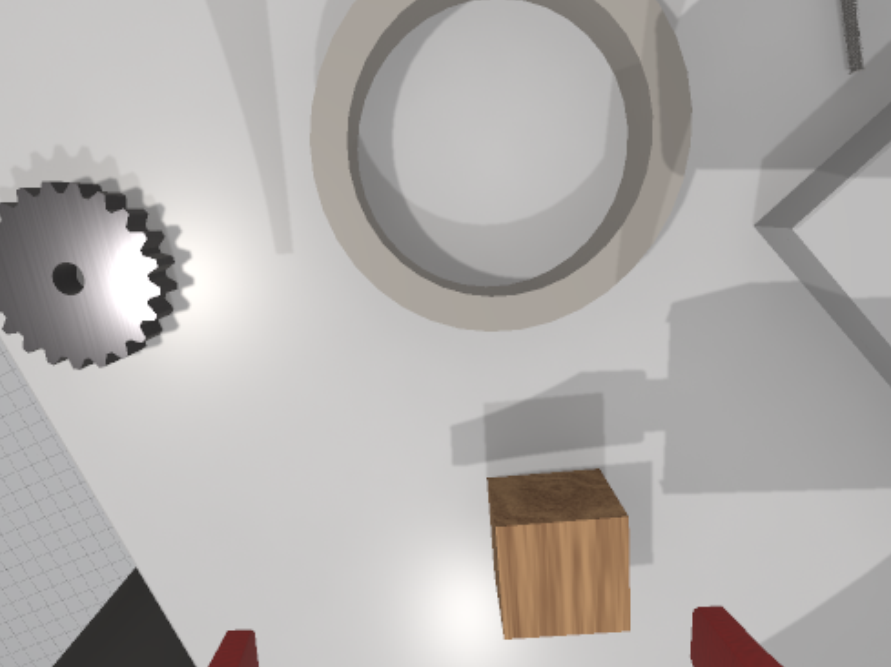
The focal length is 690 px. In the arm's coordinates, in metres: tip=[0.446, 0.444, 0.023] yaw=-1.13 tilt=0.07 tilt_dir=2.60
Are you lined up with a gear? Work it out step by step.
Gear: pixel (53, 285)
Spot straight below the gripper: (459, 462)
Error right in the image: about -0.115 m
Error up in the image: about 0.063 m
Image right, in the arm's axes = (cos(yaw), sin(yaw)) = (cos(-1.13), sin(-1.13)) = (0.427, -0.904)
Image up, in the arm's axes = (-sin(yaw), cos(yaw)) = (0.904, 0.427)
Move = error right * image right + error up * image up = -0.115 * (0.427, -0.904) + 0.063 * (0.904, 0.427) = (0.008, 0.131) m
Goal = tip + move = (0.446, 0.444) + (0.008, 0.131) = (0.454, 0.575) m
Distance to move = sqrt(0.008^2 + 0.131^2) = 0.131 m
Lined up (within 0.02 m)? 0.131 >= 0.02, so no
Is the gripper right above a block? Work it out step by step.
Block: pixel (560, 554)
Spot straight below the gripper: (459, 462)
Error right in the image: about 0.026 m
Error up in the image: about -0.015 m
Image right, in the arm's axes = (cos(yaw), sin(yaw)) = (cos(-1.13), sin(-1.13)) = (0.427, -0.904)
Image up, in the arm's axes = (-sin(yaw), cos(yaw)) = (0.904, 0.427)
Move = error right * image right + error up * image up = 0.026 * (0.427, -0.904) + (-0.015) * (0.904, 0.427) = (-0.002, -0.030) m
Goal = tip + move = (0.446, 0.444) + (-0.002, -0.030) = (0.444, 0.414) m
Distance to move = sqrt((-0.002)^2 + (-0.030)^2) = 0.030 m
Lined up (within 0.02 m)? 0.030 >= 0.02, so no
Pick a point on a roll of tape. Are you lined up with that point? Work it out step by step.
Roll of tape: pixel (640, 190)
Spot straight below the gripper: (459, 462)
Error right in the image: about 0.047 m
Error up in the image: about 0.081 m
Image right, in the arm's axes = (cos(yaw), sin(yaw)) = (cos(-1.13), sin(-1.13)) = (0.427, -0.904)
Image up, in the arm's axes = (-sin(yaw), cos(yaw)) = (0.904, 0.427)
Move = error right * image right + error up * image up = 0.047 * (0.427, -0.904) + 0.081 * (0.904, 0.427) = (0.093, -0.008) m
Goal = tip + move = (0.446, 0.444) + (0.093, -0.008) = (0.539, 0.436) m
Distance to move = sqrt(0.093^2 + (-0.008)^2) = 0.093 m
Lined up (within 0.02 m)? 0.093 >= 0.02, so no
